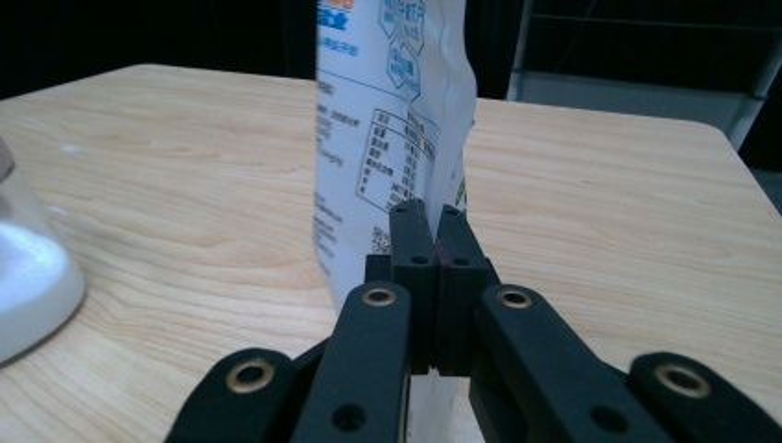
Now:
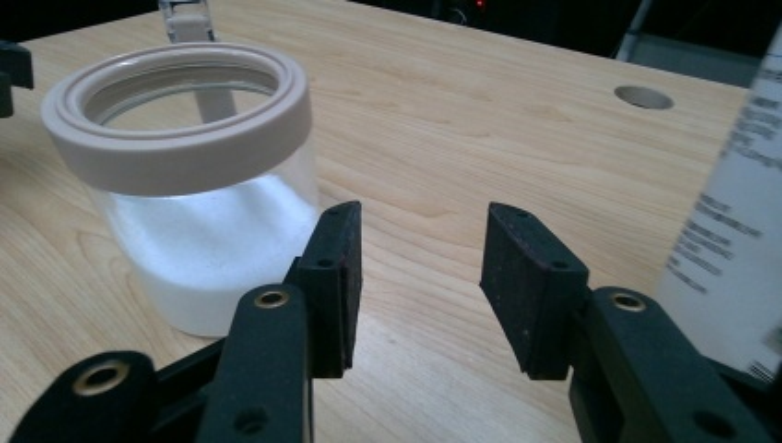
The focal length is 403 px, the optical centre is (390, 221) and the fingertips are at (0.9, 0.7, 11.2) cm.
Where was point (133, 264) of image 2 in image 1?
out of view
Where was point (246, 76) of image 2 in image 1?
out of view
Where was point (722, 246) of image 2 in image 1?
[329, 232]
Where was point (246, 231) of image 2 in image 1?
out of view
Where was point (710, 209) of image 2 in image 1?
[318, 202]
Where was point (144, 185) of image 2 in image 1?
out of view
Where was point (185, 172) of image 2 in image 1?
out of view
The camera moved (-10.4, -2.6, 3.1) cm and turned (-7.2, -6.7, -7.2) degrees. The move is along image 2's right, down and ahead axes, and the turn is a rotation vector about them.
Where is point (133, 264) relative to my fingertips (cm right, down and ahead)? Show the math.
In image 1: out of view, so can't triangulate
Estimated depth ≈ 14.3 cm
Right of the camera = (x - centre x) × depth / focal length = (133 - 390) × 14.3 / 403 = -9.1 cm
Down from the camera = (y - centre y) × depth / focal length = (264 - 221) × 14.3 / 403 = 1.5 cm
Offset = (right, down, depth) - fingertips = (-9.1, 1.5, 14.3) - (0.9, 0.7, 11.2) = (-10.0, 0.8, 3.1) cm
Between the fingers? no
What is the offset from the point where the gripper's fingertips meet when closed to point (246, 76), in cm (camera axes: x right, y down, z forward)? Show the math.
In image 1: out of view, so can't triangulate
Estimated depth ≈ 15.6 cm
Right of the camera = (x - centre x) × depth / focal length = (246 - 390) × 15.6 / 403 = -5.6 cm
Down from the camera = (y - centre y) × depth / focal length = (76 - 221) × 15.6 / 403 = -5.6 cm
Offset = (right, down, depth) - fingertips = (-5.6, -5.6, 15.6) - (0.9, 0.7, 11.2) = (-6.5, -6.3, 4.4) cm
Between the fingers? no
